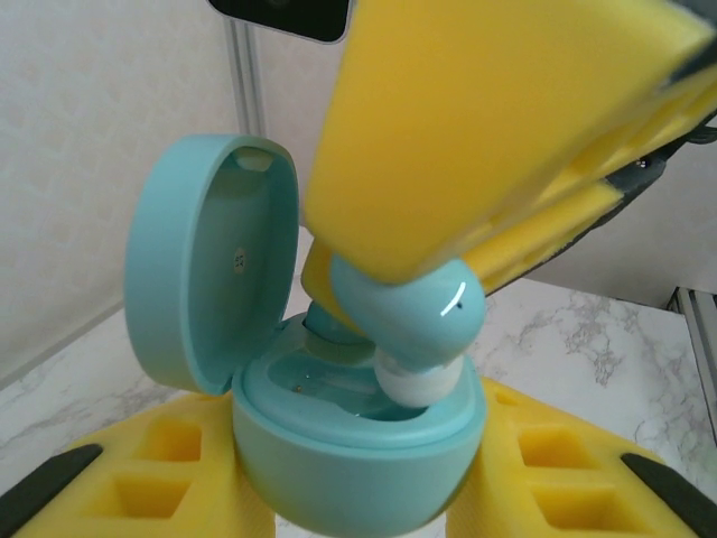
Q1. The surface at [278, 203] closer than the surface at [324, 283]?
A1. Nope.

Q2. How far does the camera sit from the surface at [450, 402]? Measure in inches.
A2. 2.4in.

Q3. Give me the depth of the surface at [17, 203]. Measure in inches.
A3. 19.0in.

